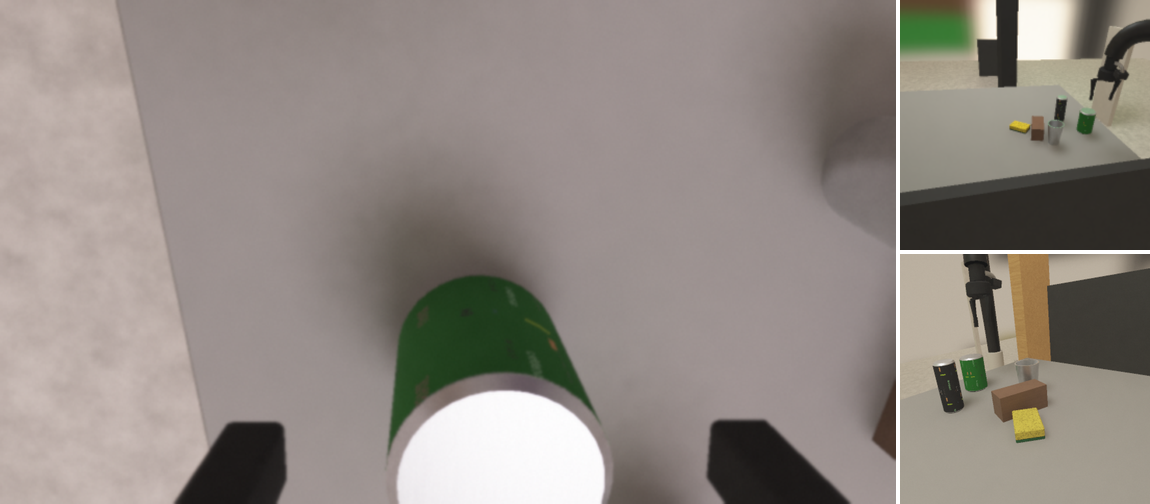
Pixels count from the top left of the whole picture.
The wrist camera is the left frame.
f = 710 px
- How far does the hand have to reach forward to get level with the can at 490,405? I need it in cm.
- Around 8.4 centimeters to go.
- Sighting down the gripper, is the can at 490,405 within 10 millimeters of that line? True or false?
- false
